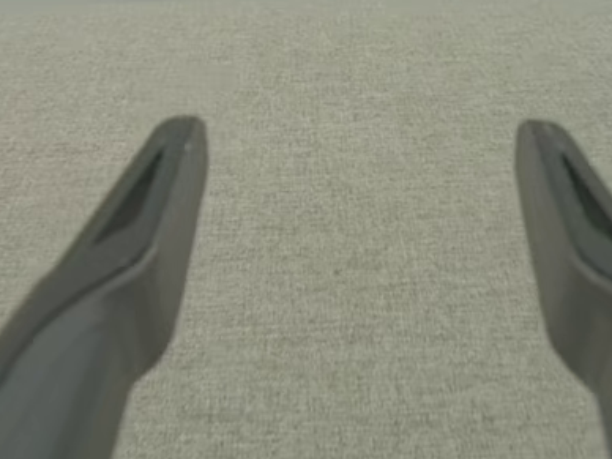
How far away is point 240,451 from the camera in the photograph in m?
0.207

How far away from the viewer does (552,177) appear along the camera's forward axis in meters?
0.093

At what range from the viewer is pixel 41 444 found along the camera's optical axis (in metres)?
0.068

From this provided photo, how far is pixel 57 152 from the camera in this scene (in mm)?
299

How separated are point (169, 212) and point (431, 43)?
290mm

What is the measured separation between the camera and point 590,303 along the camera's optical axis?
81 millimetres

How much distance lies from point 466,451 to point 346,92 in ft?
0.541

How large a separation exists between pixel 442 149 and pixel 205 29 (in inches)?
6.00

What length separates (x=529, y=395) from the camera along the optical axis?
8.34 inches

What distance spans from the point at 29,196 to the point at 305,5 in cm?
18.7

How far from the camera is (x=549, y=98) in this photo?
0.310 m

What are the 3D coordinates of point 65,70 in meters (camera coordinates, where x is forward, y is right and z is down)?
(0.351, -0.110, -0.073)

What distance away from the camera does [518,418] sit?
20.8 cm

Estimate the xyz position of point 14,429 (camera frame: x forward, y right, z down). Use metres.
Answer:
(0.067, -0.024, 0.016)

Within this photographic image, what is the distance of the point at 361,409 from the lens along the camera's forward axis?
0.212 meters

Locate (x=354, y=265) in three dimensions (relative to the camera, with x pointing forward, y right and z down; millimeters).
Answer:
(247, 16, 11)
